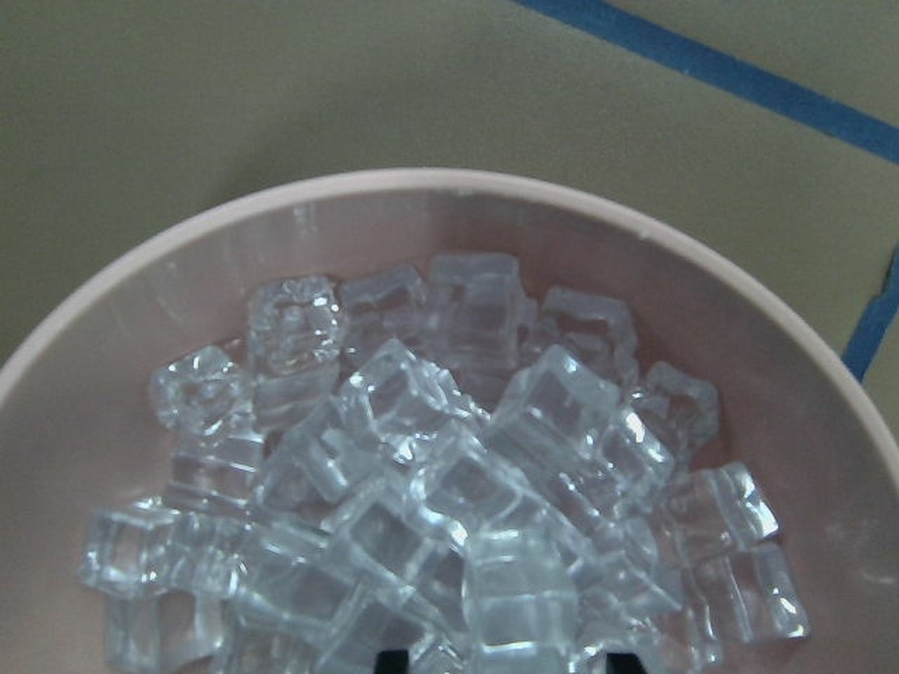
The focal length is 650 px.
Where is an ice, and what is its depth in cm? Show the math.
Pixel: (201, 393)
Edges: (158, 419), (248, 374)
Apparent span = sqrt((248 - 158)^2 + (419 - 374)^2) = 101 px
Real span: about 2.5 cm
Distance = focal length * real span / apparent span = 650 * 2.5 / 101 = 16.1 cm
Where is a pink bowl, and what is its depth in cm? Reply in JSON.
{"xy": [82, 435], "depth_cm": 14.8}
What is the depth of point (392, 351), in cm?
16.1
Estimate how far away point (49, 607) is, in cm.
15.6
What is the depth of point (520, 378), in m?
0.16
